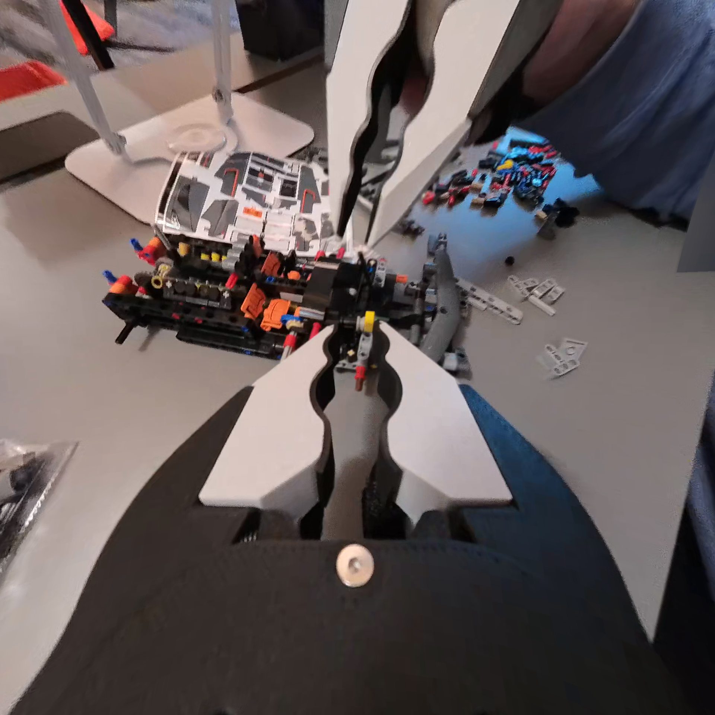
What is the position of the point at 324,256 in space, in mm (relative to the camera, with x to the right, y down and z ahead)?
(-24, -71, 212)

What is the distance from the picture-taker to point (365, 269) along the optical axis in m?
0.20

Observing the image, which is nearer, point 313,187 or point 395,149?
point 313,187

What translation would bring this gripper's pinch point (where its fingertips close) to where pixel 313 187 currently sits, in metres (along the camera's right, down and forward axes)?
(-0.045, -0.159, 0.157)

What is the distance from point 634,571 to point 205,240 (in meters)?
0.34

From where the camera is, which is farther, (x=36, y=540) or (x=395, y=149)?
(x=395, y=149)

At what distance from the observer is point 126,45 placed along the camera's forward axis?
215.8 cm

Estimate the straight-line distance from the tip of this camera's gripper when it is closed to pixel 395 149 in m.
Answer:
0.30

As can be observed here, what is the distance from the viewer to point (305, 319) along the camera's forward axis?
19.4 cm

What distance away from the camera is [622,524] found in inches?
6.83

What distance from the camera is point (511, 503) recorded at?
0.205 feet

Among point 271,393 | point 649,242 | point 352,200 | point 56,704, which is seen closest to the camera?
point 56,704

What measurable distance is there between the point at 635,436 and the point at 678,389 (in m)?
0.06

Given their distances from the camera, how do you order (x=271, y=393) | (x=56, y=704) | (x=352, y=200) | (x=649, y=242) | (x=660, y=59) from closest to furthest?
(x=56, y=704), (x=271, y=393), (x=352, y=200), (x=660, y=59), (x=649, y=242)

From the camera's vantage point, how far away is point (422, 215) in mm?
297

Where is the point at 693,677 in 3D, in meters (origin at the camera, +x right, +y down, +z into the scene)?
(0.214, 0.204, 0.191)

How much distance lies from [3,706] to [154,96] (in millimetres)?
558

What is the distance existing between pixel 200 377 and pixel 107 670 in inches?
7.21

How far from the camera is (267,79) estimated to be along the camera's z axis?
42.3 centimetres

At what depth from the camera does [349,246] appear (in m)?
0.27

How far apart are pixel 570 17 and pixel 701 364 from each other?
0.25m

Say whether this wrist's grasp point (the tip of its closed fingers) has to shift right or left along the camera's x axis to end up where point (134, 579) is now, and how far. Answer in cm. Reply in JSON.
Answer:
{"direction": "left", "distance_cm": 3.8}

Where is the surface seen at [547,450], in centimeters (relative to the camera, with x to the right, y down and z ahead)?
(12.2, 5.9, 19.2)

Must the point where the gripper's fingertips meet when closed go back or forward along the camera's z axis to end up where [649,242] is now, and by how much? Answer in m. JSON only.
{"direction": "forward", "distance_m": 0.141}

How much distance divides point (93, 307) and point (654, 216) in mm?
527

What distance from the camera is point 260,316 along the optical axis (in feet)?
0.69

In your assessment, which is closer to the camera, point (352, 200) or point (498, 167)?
point (352, 200)
